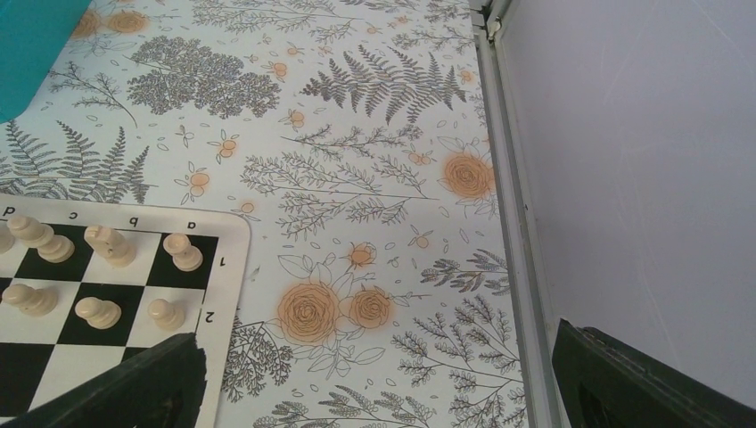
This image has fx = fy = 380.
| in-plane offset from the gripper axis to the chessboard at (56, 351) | 18.9 centimeters left / 9.0 centimeters down |
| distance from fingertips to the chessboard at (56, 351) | 22.6 centimeters |
